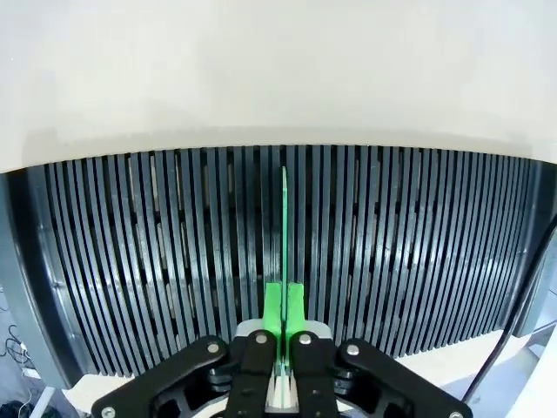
Measured from the camera, point 412,24 is 187 millimetres away.
Measured from the camera, point 146,39 is 171 millimetres away.
Seen from the camera, point 85,161 lies at a depth of 171 millimetres.
The nearer to the camera, of point 363,366 and point 128,53, is point 363,366.
Point 363,366 and point 128,53 are 219 millimetres apart.
The camera's distance to point 54,64 comes out to 164 millimetres.
The distance separating point 54,64 and point 313,21 is roughly 188 millimetres.
